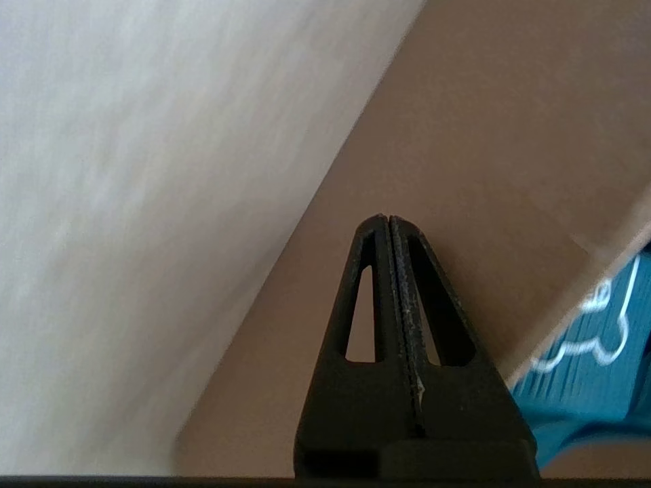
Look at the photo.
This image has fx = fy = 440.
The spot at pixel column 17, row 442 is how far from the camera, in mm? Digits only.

256

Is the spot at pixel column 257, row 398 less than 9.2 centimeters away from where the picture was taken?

no

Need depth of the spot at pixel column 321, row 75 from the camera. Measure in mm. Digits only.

185

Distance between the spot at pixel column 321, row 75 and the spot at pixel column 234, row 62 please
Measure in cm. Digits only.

3.6

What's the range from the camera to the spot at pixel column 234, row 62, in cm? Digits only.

17.0

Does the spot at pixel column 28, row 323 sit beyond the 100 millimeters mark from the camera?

yes

